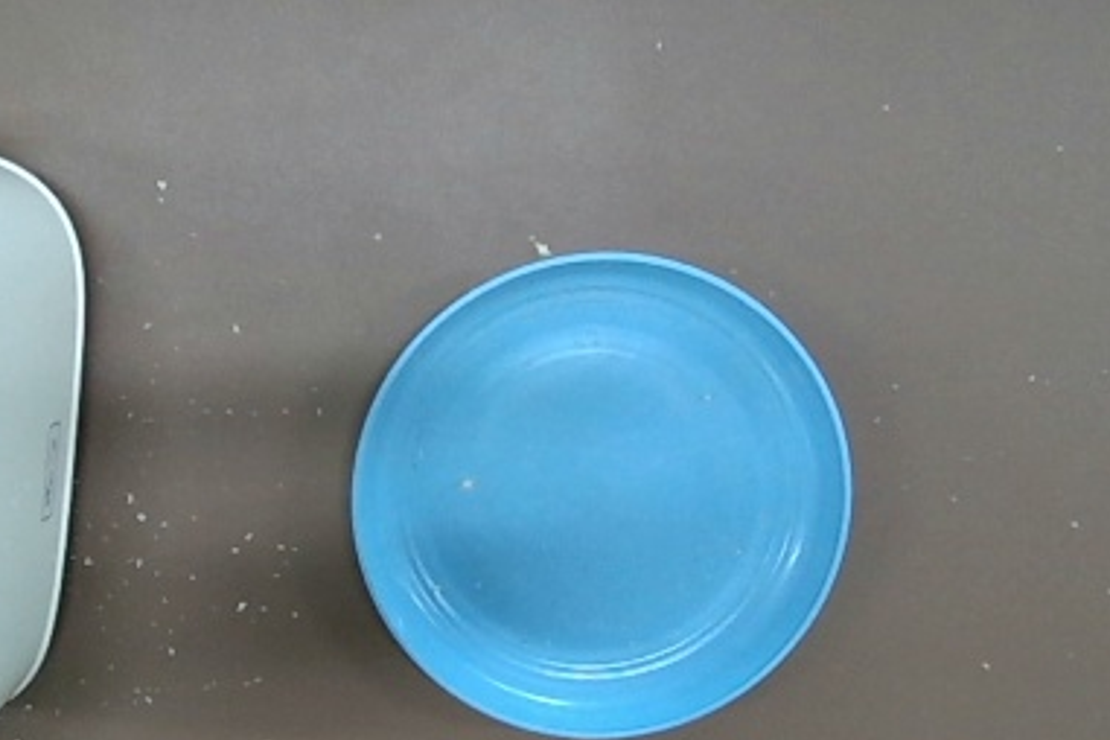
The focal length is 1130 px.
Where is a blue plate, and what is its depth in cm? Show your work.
Location: (598, 496)
Endpoints: (351, 496), (852, 496)
Span in pixels = 852 - 351 = 501 px
Physical span ≈ 19.9 cm
Depth = focal length * physical span / span in pixels = 1130 * 19.9 / 501 = 44.9 cm
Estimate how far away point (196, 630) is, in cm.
48.0
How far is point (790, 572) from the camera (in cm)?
46.1
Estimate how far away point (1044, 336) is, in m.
0.47
